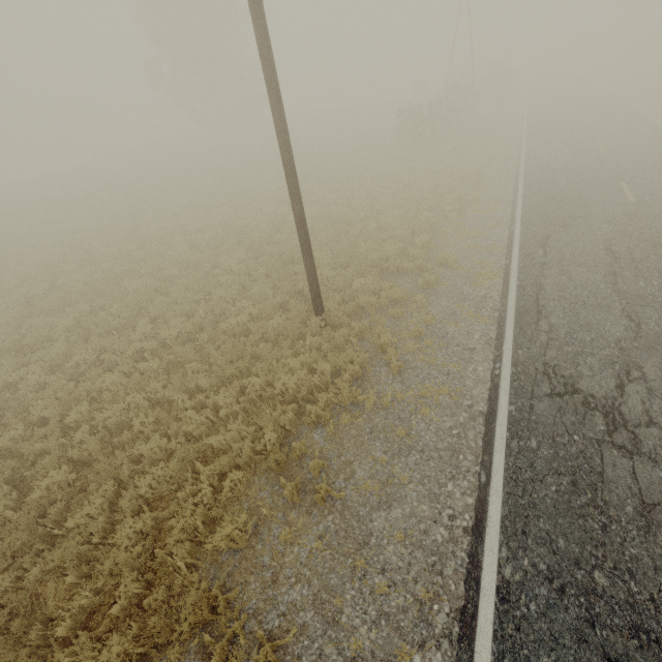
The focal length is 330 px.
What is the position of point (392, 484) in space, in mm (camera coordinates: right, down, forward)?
(1031, 2574, 5547)

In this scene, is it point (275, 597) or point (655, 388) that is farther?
point (655, 388)

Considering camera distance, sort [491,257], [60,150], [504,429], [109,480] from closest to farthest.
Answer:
[504,429]
[109,480]
[491,257]
[60,150]

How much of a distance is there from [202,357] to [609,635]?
9.01m

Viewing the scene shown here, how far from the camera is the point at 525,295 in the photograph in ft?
28.7

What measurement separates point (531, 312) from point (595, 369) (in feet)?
6.78

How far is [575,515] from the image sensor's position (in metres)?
4.65

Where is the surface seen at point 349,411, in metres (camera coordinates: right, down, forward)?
(0.37, 1.66, 6.84)

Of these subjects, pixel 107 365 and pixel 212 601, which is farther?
pixel 107 365

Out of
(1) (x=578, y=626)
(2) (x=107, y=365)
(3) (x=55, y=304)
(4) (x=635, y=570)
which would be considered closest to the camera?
(1) (x=578, y=626)

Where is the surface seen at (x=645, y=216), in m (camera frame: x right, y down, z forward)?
(10.47, -3.80, 11.01)

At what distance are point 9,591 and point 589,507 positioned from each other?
8.43 meters

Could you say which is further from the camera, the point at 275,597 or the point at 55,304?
the point at 55,304

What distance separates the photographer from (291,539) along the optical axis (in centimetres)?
505

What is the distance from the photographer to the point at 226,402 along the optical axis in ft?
24.0

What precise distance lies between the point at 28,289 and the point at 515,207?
1947cm

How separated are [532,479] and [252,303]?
8.31 metres

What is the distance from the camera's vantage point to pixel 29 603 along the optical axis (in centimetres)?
474

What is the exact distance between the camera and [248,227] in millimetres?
14781

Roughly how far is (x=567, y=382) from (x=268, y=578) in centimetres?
626

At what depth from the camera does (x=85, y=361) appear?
8.98 m

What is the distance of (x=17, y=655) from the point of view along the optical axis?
4.48m
